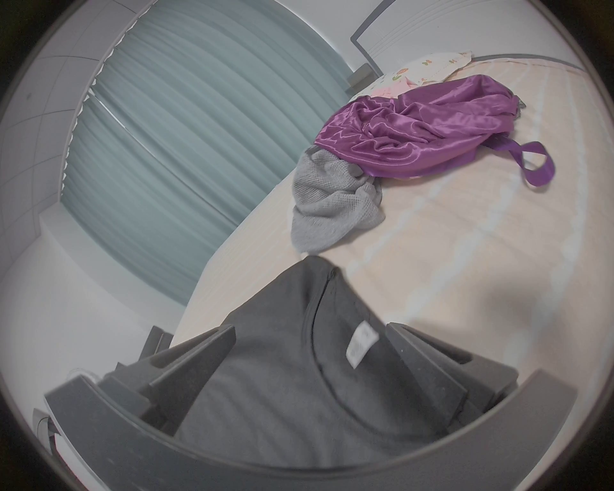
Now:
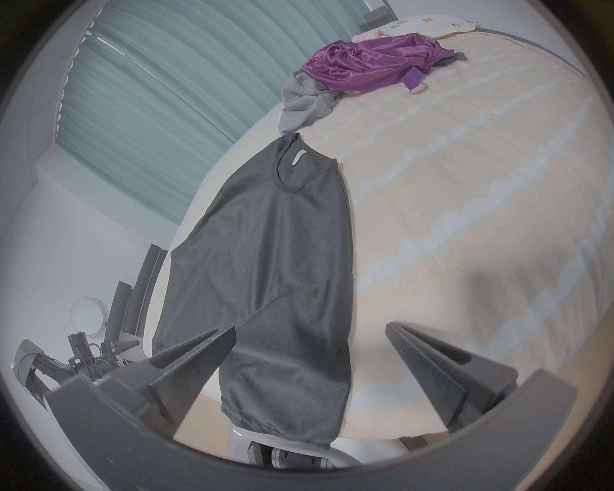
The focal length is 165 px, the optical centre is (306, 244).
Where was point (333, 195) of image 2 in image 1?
out of view
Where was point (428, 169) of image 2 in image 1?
out of view
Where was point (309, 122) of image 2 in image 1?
[347, 239]
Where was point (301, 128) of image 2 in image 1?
[334, 249]
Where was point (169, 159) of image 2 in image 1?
[170, 240]
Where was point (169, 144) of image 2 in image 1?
[170, 225]
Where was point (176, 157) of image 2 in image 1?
[177, 238]
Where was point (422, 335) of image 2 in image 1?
on the gripper
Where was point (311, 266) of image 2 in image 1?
out of view
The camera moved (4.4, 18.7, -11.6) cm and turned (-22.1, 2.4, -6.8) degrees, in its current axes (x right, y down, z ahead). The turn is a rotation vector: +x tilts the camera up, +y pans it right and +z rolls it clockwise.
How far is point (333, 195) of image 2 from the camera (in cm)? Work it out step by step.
In image 1: out of view, so can't triangulate
Depth ≈ 16.4 cm
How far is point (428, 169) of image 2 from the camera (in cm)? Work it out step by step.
In image 1: out of view, so can't triangulate
Depth ≈ 11.6 cm
